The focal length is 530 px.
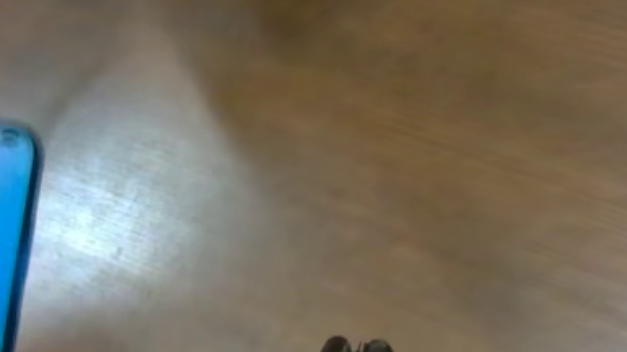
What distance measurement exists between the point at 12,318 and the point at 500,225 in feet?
0.53

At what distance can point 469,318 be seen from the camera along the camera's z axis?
0.20 m

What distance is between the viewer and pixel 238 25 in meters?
0.22

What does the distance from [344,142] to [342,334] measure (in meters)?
0.08

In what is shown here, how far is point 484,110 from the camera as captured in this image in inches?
7.29

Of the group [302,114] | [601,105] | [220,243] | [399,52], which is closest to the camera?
[601,105]

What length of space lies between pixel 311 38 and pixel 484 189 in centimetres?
8.9

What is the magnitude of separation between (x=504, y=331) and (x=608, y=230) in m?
0.05

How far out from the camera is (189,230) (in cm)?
24.9

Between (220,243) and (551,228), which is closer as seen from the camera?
(551,228)

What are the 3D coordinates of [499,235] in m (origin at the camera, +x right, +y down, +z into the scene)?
(0.069, 0.022, 0.190)

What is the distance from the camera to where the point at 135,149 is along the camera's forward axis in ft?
0.83

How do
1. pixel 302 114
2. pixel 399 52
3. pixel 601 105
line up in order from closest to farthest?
pixel 601 105, pixel 399 52, pixel 302 114

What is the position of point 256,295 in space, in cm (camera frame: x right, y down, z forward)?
(-2.5, 5.3, 23.9)

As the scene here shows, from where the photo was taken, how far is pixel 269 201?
0.750 feet

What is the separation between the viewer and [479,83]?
0.605 feet

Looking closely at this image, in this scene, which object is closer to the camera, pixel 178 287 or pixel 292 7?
pixel 292 7

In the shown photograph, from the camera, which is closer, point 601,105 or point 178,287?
point 601,105

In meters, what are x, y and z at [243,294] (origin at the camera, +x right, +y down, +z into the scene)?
(-0.031, 0.053, 0.242)

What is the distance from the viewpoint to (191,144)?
0.24 metres

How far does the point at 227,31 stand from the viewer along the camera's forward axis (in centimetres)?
22.4

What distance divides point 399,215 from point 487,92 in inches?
2.27

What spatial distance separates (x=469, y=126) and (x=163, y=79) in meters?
0.14
